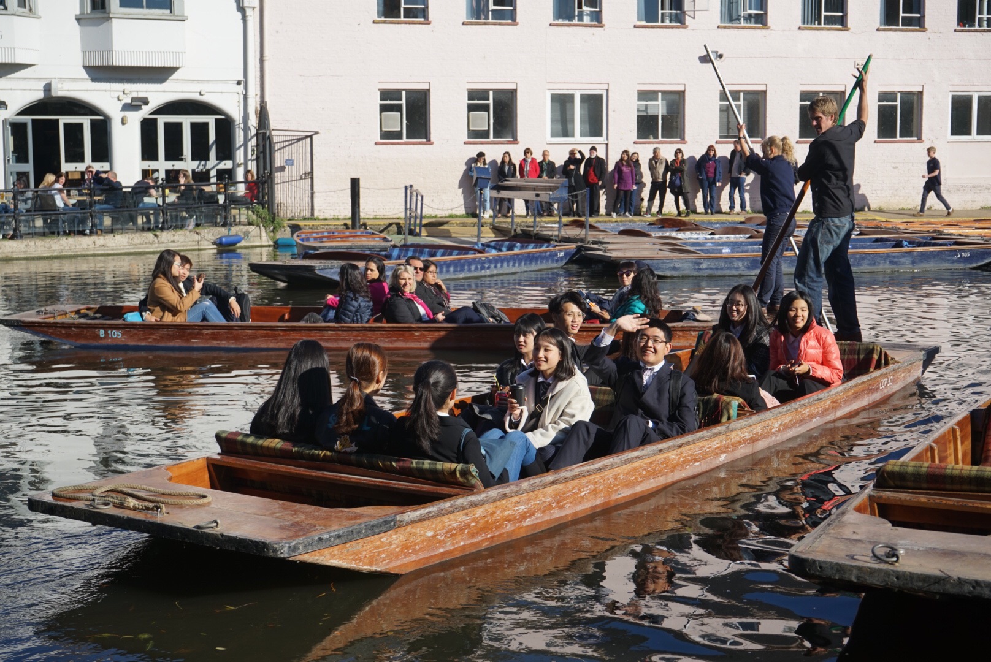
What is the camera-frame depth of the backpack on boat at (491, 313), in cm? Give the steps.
Edge pixels: (474, 301), (503, 323)
Actual span parallel to the image plane ≈ 36.8 cm
Apparent span = sqrt((503 - 474)^2 + (323 - 301)^2) = 36 px
Focal length ≈ 1190 px
Depth = focal length * actual span / apparent span = 1190 * 36.8 / 36 = 1216.4 cm
